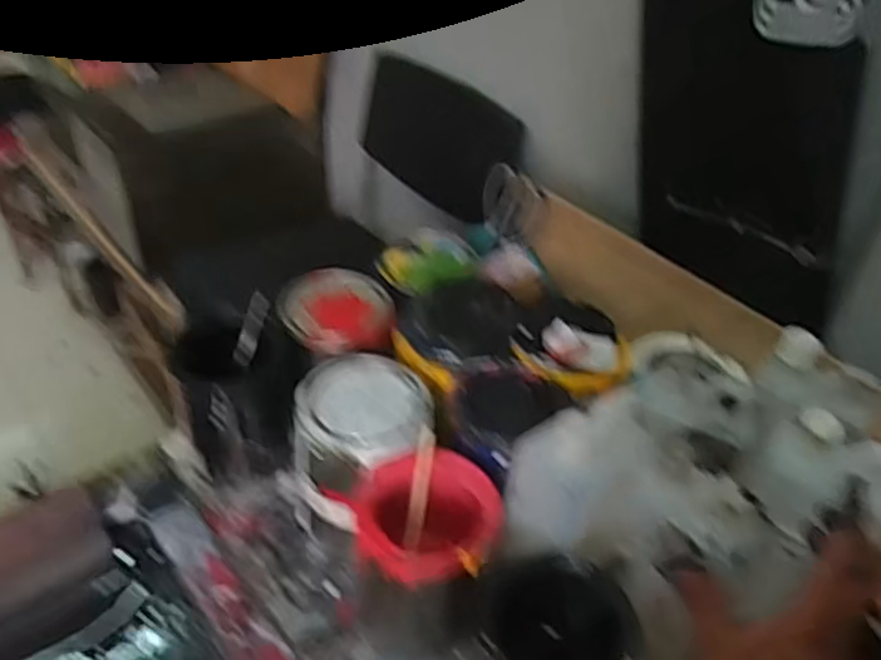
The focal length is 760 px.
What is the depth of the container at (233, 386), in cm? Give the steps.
Opposite edges: (213, 307), (267, 474)
Physical span ≈ 16.7 cm
Apparent span = √((267 - 213)² + (474 - 307)²) = 176 px
Depth = focal length · physical span / apparent span = 760 · 16.7 / 176 = 72.1 cm
